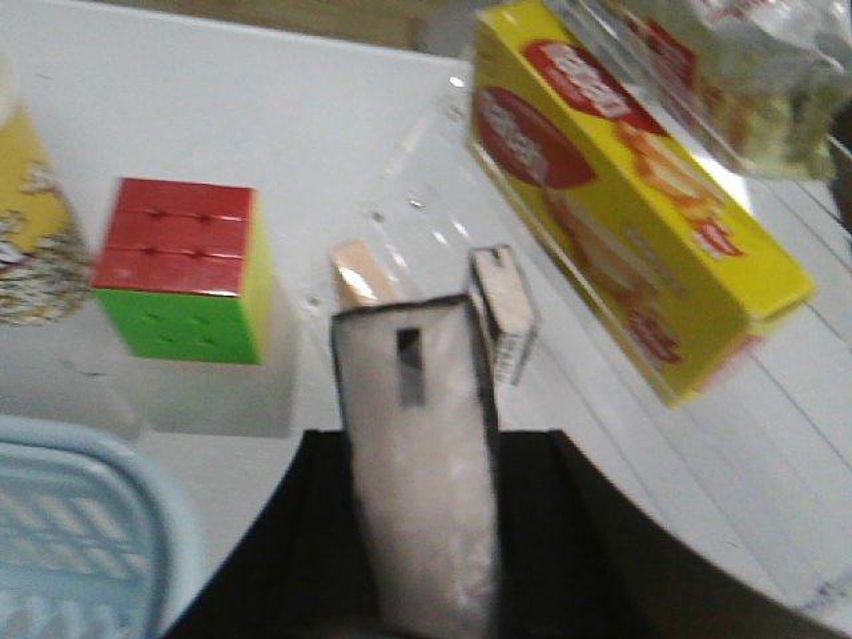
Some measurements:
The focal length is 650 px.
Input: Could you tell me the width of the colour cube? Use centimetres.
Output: 11.7 centimeters
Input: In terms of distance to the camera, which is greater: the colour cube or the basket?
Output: the colour cube
